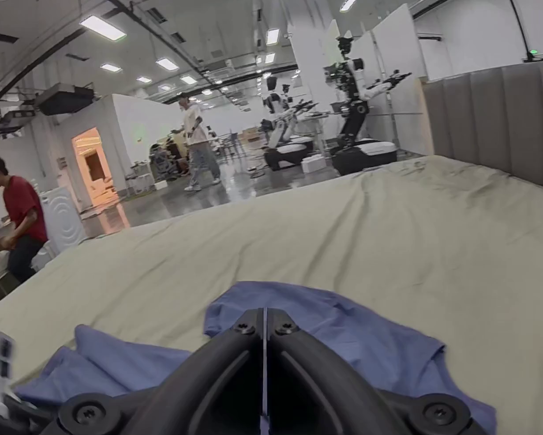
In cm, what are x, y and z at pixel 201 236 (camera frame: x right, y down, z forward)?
(-22.3, 6.2, 78.2)

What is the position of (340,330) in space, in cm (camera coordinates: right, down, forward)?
(9.2, 14.9, 30.4)

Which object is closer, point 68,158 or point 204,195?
point 204,195

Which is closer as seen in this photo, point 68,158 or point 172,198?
point 172,198

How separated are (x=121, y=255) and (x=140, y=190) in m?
6.368

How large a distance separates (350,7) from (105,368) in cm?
984.3

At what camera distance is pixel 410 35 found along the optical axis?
191.8 centimetres

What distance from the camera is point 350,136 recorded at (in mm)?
2504

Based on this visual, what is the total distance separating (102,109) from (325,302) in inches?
324.30

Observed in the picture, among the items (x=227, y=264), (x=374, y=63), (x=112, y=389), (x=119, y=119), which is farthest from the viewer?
(x=119, y=119)

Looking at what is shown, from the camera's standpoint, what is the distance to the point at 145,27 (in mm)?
3939

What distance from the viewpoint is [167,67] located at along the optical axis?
6.678 metres

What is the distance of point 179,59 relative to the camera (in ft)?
22.222

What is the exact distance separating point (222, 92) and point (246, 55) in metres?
1.536

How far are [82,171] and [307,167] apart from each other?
23.803 ft

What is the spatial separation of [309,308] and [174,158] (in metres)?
7.190

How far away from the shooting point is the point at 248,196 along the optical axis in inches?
124.08

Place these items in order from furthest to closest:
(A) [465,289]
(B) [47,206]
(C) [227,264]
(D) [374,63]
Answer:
(D) [374,63]
(B) [47,206]
(C) [227,264]
(A) [465,289]

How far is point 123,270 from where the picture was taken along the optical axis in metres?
0.649

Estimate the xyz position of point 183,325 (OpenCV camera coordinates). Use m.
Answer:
(-0.147, 0.184, 0.384)

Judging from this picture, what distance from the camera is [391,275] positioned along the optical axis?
383 mm

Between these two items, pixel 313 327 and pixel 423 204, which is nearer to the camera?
pixel 313 327

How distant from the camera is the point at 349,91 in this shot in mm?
2357
